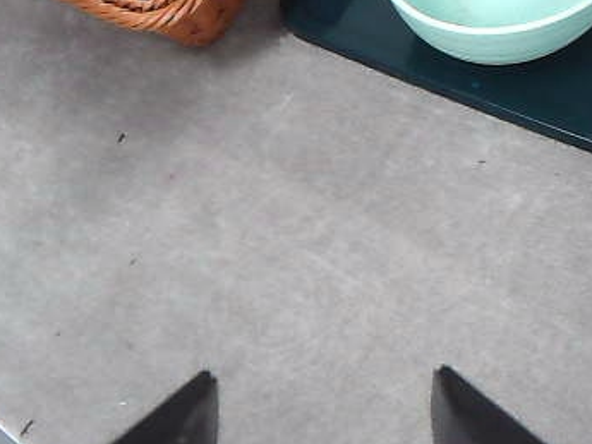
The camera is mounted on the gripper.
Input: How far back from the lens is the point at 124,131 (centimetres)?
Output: About 43.4 centimetres.
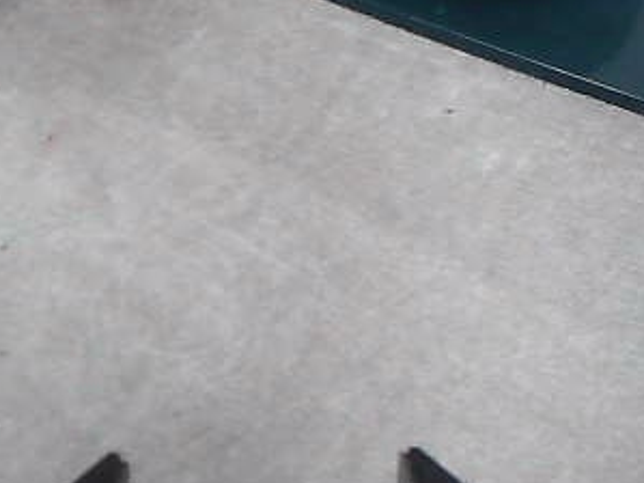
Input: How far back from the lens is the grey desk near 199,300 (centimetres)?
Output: About 35.3 centimetres.
